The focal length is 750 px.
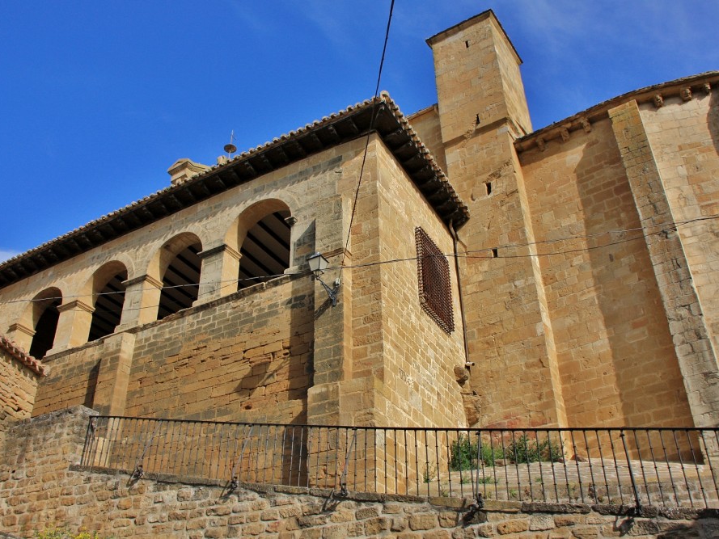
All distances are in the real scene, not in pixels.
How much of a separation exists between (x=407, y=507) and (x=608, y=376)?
6.46 meters

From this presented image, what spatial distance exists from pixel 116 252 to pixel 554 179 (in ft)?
30.8

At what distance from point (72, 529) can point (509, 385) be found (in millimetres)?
7472

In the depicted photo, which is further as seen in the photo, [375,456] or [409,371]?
[409,371]

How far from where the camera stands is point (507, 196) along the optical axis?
1568 centimetres

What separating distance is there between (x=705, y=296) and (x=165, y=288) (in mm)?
10838

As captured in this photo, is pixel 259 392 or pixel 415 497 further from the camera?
pixel 259 392

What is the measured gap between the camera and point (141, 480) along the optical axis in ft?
31.6

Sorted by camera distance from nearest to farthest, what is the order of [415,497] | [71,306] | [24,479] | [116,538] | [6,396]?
[415,497]
[116,538]
[24,479]
[6,396]
[71,306]

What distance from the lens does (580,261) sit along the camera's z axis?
1450cm

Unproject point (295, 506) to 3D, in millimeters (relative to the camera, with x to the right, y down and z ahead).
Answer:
(-717, 2656, 8451)

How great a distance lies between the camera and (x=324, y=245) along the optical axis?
12529 millimetres

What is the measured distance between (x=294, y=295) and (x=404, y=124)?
3.74m

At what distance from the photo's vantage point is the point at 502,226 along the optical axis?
50.5ft

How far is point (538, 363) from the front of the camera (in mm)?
13325

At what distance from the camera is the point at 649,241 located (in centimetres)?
1350

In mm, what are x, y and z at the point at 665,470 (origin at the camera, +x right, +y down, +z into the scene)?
(4060, 2674, 10031)

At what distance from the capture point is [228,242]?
46.9 ft

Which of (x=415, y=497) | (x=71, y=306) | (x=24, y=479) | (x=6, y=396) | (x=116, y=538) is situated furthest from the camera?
(x=71, y=306)

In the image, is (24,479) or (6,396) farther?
(6,396)

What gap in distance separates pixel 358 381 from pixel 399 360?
1236 millimetres

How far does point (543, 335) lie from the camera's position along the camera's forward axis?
13.5 m

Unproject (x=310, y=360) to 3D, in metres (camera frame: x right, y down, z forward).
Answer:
(-0.75, 1.39, 11.49)
